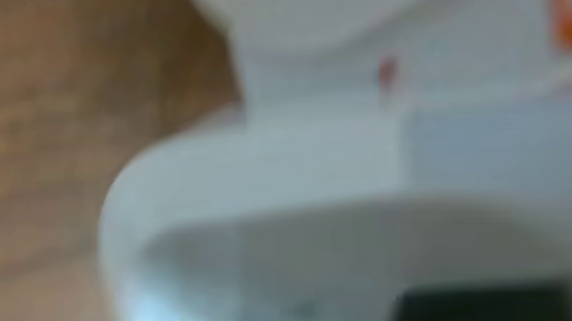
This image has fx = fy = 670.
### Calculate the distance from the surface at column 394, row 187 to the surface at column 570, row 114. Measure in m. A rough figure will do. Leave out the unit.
0.02

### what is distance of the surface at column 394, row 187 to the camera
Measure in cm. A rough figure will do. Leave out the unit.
7

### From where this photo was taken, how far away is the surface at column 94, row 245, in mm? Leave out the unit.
145

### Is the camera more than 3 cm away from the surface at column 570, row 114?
Yes

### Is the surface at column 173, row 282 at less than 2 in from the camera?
No

